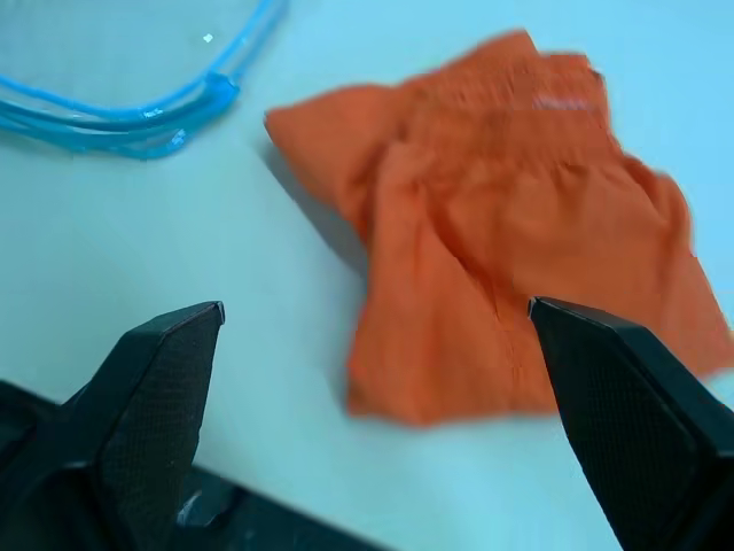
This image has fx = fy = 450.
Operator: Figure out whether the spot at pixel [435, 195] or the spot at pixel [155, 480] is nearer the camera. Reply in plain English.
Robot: The spot at pixel [155, 480].
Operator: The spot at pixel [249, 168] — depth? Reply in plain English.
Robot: Roughly 24.9 cm from the viewpoint.
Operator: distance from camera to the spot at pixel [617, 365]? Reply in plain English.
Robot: 7.0 cm or so.
